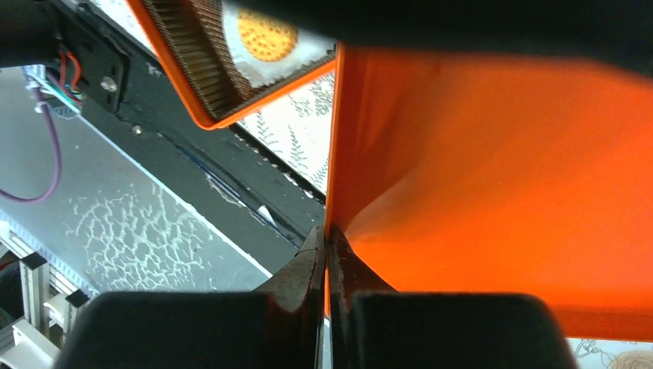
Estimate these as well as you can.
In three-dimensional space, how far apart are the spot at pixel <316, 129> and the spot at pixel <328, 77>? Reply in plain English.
Looks like 44 mm.
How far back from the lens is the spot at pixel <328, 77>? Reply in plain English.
The spot at pixel <328, 77> sits about 252 mm away.
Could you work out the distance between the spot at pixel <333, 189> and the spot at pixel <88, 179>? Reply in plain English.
Somewhere around 443 mm.
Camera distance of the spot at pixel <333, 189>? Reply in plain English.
It's roughly 130 mm from the lens.
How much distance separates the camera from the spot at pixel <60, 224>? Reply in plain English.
It's 523 mm away.
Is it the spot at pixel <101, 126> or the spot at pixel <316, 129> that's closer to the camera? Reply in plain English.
The spot at pixel <316, 129>.
